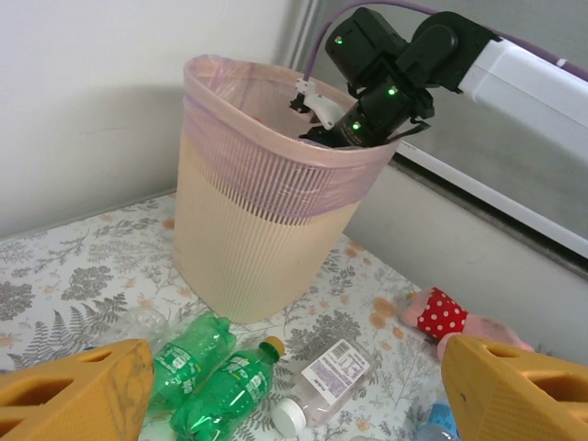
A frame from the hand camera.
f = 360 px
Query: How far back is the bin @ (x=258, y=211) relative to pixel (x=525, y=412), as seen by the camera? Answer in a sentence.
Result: Depth-wise, the bin @ (x=258, y=211) exceeds pixel (x=525, y=412) by 33.8 cm.
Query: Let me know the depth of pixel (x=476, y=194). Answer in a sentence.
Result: The distance between the camera and pixel (x=476, y=194) comes out to 71.7 cm.
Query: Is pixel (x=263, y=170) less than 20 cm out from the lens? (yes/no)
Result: no
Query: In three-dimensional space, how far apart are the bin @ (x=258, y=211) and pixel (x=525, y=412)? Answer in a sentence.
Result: Measured point to point, the bin @ (x=258, y=211) and pixel (x=525, y=412) are 34.9 cm apart.
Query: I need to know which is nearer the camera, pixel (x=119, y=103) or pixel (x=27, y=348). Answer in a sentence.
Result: Between pixel (x=119, y=103) and pixel (x=27, y=348), the one that comes first in depth is pixel (x=27, y=348).
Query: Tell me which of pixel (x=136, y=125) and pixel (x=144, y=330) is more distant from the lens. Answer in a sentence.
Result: Out of pixel (x=136, y=125) and pixel (x=144, y=330), the one further from the camera is pixel (x=136, y=125).
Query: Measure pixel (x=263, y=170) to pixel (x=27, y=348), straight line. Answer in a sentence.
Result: The Euclidean distance from pixel (x=263, y=170) to pixel (x=27, y=348) measures 33.7 cm.
